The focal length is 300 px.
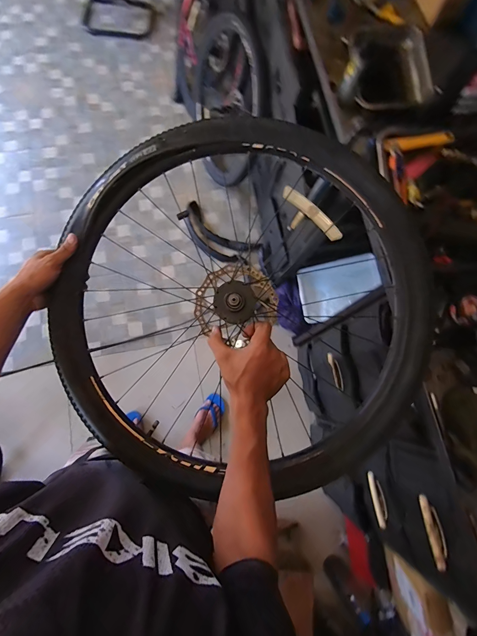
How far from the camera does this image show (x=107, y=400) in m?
0.509

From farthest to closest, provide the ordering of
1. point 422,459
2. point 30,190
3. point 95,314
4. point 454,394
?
point 30,190 > point 95,314 > point 422,459 > point 454,394

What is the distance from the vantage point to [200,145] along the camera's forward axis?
0.523 meters

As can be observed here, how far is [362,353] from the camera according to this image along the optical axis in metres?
0.829

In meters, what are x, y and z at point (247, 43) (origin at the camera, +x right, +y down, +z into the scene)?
(0.032, -1.051, 1.174)

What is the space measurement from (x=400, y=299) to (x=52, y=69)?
2.464m

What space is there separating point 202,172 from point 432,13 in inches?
43.91

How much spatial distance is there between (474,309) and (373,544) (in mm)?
1044

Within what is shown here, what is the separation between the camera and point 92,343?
143.1 cm

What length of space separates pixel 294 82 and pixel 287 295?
31.05 inches

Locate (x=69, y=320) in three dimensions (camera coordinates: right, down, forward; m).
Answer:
(-0.290, 0.005, 0.513)

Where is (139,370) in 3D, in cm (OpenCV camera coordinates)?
(-44.6, 23.7, 133.9)

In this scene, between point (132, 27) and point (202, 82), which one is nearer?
point (202, 82)

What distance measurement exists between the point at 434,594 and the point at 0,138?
2.572 m

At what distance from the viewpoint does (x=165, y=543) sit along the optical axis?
278 millimetres

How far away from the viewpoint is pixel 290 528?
126.7cm

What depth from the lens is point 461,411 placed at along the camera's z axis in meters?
0.594

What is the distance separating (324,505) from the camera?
1353 mm

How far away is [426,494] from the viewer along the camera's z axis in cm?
68.5

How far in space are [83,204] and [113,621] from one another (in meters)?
0.543

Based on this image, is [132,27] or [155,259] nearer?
[155,259]

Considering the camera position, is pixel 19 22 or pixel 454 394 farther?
pixel 19 22

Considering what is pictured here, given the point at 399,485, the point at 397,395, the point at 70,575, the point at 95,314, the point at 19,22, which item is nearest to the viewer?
the point at 70,575
